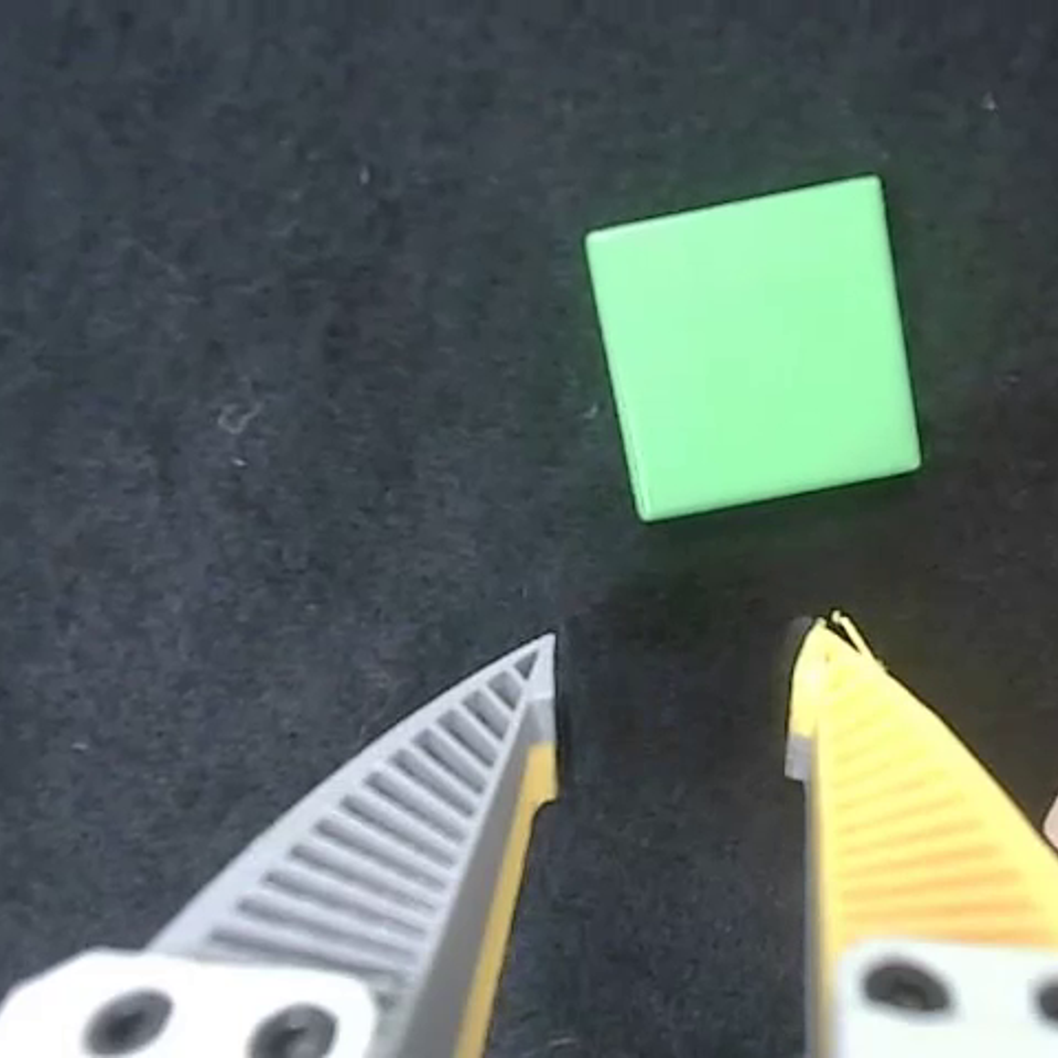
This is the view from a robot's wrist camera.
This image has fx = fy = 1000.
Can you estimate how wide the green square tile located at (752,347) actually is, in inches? The real width of the green square tile located at (752,347) is roughly 1.4 in.
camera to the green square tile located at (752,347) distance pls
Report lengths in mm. Measured from the camera, the green square tile located at (752,347) is 119 mm away.
